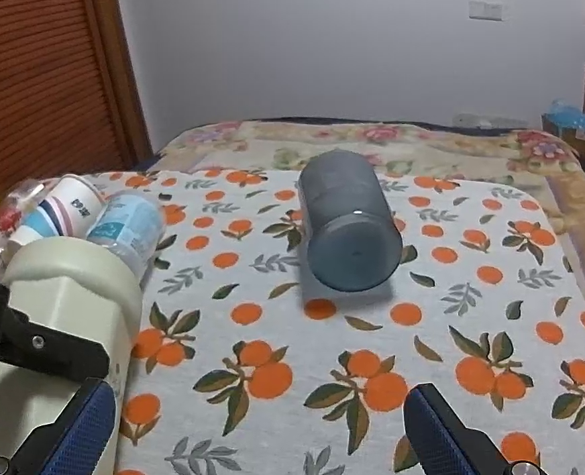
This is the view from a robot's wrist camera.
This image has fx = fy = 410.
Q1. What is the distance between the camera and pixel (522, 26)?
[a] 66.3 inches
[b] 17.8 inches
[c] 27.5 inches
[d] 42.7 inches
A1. a

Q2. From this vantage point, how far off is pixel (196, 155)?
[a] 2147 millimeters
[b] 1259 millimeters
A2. b

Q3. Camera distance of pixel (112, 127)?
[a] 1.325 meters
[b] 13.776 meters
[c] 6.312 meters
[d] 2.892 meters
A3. a

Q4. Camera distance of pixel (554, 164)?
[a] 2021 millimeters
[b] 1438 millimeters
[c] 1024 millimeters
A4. c

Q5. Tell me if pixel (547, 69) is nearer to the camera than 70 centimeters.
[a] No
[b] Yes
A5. a

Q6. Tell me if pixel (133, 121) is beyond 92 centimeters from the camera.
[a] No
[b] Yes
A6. b

